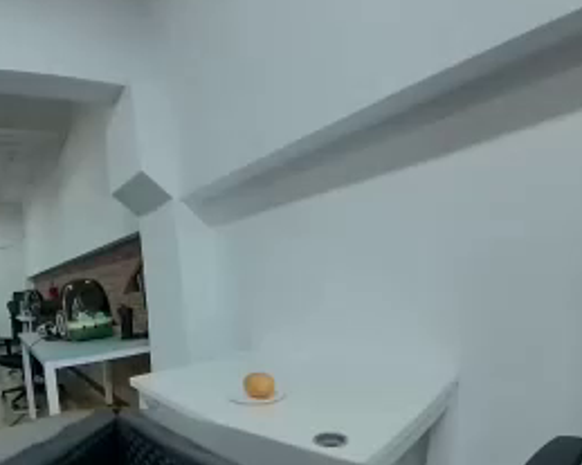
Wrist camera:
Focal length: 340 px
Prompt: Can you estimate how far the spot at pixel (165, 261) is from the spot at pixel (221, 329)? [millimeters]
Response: 429 millimeters

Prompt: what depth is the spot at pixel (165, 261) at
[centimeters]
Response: 158.6 centimeters

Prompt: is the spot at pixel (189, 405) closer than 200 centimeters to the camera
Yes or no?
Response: Yes

